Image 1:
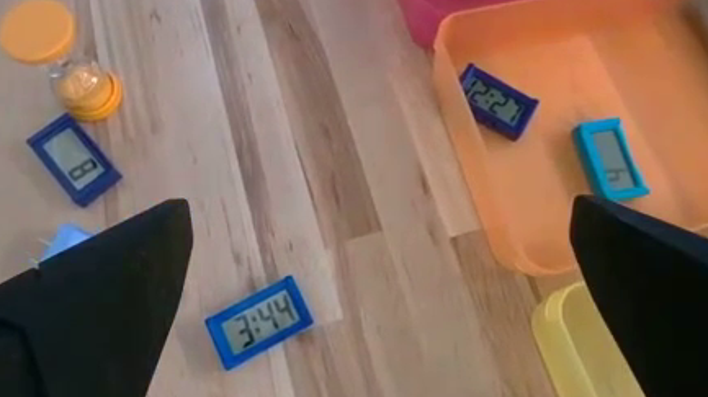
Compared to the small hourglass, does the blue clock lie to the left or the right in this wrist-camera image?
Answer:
right
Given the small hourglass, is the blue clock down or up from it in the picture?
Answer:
down
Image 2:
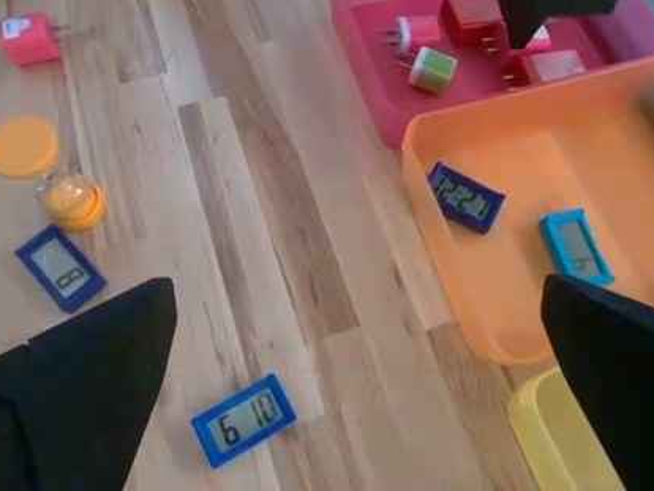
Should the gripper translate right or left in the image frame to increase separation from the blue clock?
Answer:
right
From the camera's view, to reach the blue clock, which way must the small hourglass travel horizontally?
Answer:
right
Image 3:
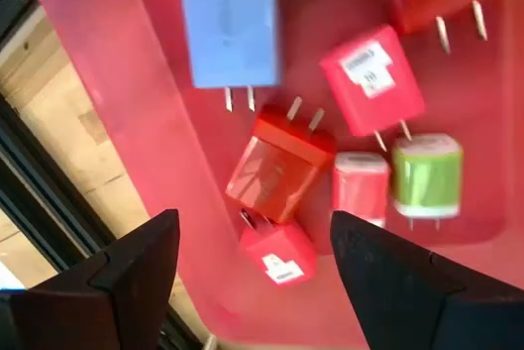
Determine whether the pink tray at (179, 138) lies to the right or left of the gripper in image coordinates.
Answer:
left
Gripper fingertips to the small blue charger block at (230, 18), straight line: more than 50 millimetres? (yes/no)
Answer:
yes
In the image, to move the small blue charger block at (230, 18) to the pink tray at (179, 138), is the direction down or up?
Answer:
down
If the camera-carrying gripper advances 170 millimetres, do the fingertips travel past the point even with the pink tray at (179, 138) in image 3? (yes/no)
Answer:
yes
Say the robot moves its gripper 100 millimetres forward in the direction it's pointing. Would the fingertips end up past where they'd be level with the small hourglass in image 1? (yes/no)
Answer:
no
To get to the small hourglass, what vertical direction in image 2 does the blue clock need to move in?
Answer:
up
